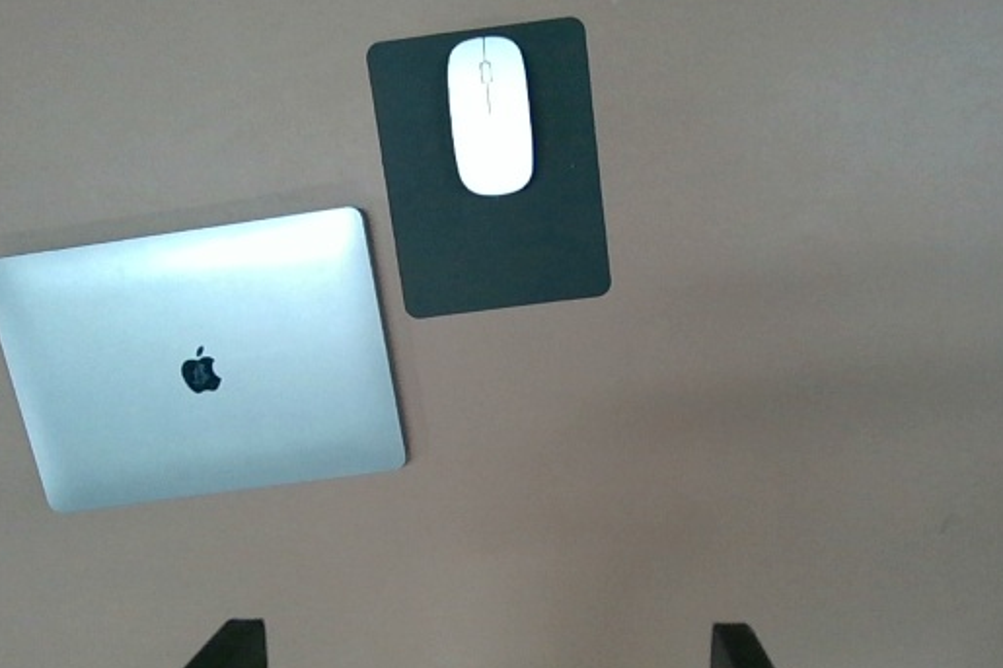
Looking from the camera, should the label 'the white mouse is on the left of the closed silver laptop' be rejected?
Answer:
yes
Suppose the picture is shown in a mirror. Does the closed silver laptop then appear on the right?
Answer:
yes
